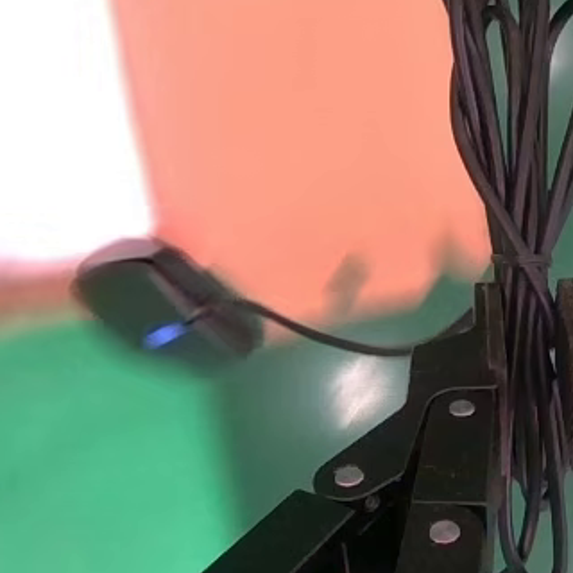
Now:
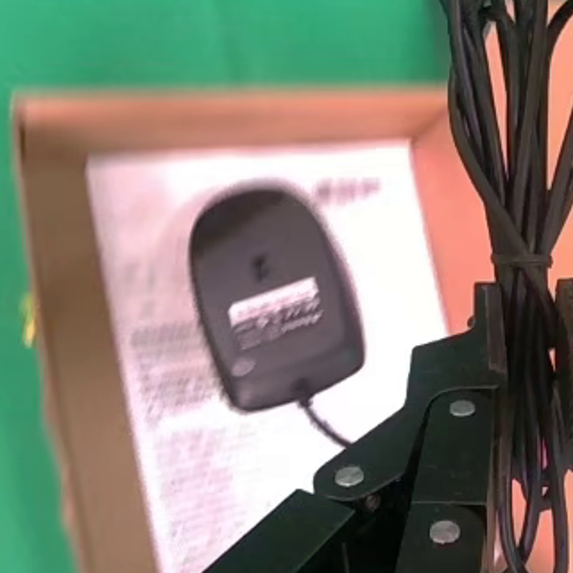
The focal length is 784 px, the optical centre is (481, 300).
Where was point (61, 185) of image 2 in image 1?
out of view
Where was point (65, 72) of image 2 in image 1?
out of view
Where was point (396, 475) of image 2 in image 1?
on the gripper
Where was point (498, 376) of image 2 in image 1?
on the gripper
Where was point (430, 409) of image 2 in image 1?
on the gripper
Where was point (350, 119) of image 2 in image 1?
out of view
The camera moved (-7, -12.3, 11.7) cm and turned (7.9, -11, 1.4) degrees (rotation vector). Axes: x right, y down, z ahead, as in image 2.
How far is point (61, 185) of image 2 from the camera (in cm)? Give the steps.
Match in image 1: out of view, so can't triangulate
Estimated depth ≈ 31.4 cm
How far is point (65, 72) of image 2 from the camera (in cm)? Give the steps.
Match in image 1: out of view, so can't triangulate
Estimated depth ≈ 32.6 cm
